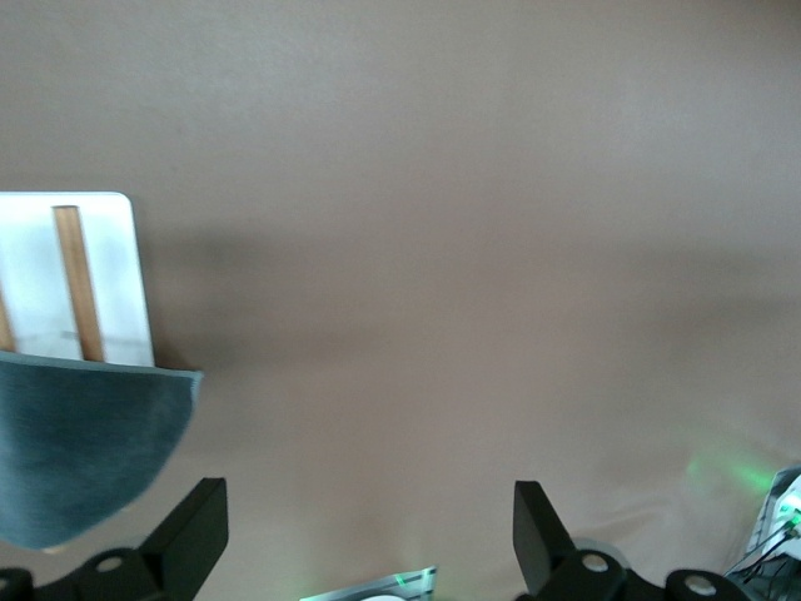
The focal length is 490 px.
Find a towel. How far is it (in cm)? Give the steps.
Location: (90, 431)
Edge pixels: (83, 532), (100, 364)
Size in pixels = sqrt((100 - 83)^2 + (532 - 364)^2) = 169 px
Actual size ≈ 12.0 cm
Distance = focal length * actual size / size in pixels = 490 * 12.0 / 169 = 34.8 cm
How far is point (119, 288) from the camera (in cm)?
42.2
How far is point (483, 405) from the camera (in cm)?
63.7
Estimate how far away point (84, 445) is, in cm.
33.5
